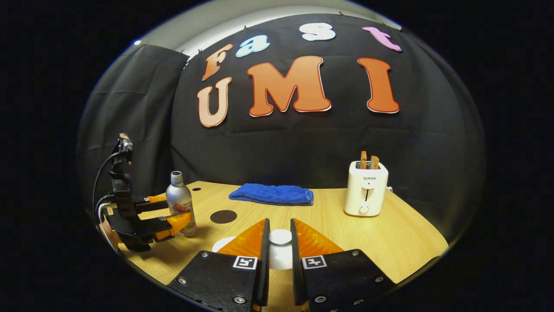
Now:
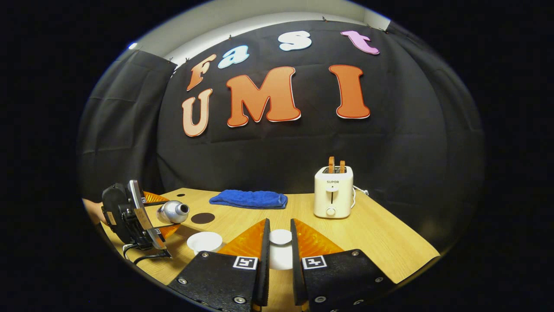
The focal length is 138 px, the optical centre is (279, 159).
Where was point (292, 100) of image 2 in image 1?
[321, 90]
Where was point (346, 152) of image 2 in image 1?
[373, 148]
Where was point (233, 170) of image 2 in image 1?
[255, 162]
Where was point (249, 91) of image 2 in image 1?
[273, 79]
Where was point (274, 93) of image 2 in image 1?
[301, 82]
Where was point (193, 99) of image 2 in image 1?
[209, 88]
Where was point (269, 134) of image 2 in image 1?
[296, 126]
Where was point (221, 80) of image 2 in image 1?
[241, 69]
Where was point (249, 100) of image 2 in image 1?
[274, 89]
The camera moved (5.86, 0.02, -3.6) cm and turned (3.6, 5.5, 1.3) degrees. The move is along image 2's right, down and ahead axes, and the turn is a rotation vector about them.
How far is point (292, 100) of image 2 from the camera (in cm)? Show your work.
Match in image 1: (321, 90)
Lens distortion: too large to triangulate
Depth ≈ 53.1 cm
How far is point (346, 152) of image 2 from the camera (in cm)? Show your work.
Match in image 1: (373, 148)
Lens distortion: too large to triangulate
Depth ≈ 51.9 cm
